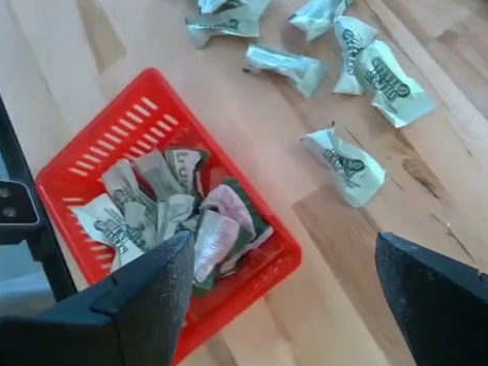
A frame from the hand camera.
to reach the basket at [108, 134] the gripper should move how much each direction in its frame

113 millimetres left, 9 millimetres up, 129 millimetres forward

